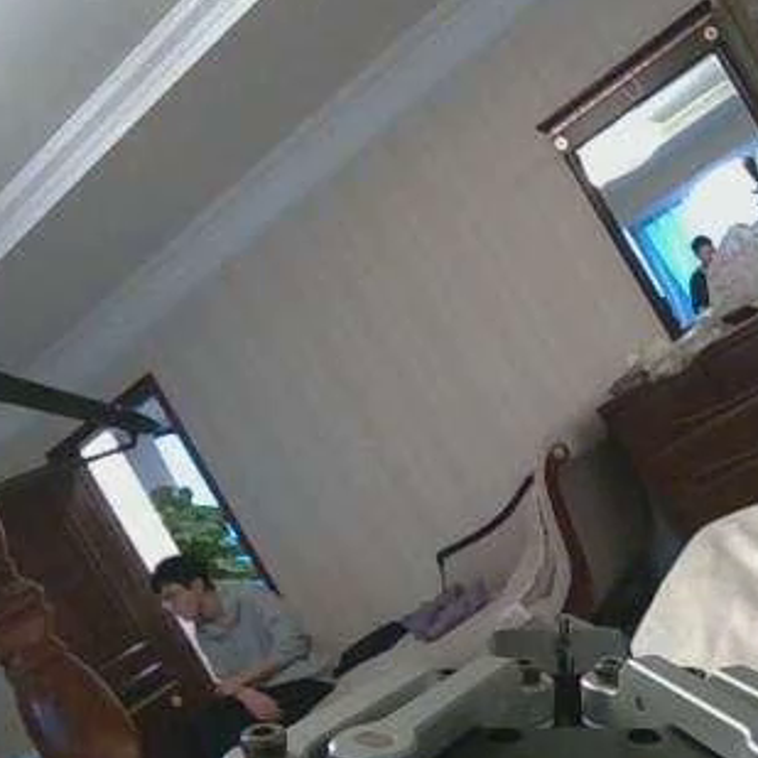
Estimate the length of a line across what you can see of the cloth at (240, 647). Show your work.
True span ≈ 37.5 cm
Endpoints: (211, 669), (289, 614)
Span in pixels = √((289 - 211)² + (669 - 614)²) = 95 px
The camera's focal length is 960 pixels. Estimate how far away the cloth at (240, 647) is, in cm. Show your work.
Depth = focal length · true span / span in pixels = 960 · 37.5 / 95 = 378.9 cm
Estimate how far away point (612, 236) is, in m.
3.652
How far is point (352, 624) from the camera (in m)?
4.649
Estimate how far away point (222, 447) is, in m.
4.725
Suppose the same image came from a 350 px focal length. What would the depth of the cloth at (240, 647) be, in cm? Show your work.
Depth = focal length · true span / span in pixels = 350 · 37.5 / 95 = 138.2 cm
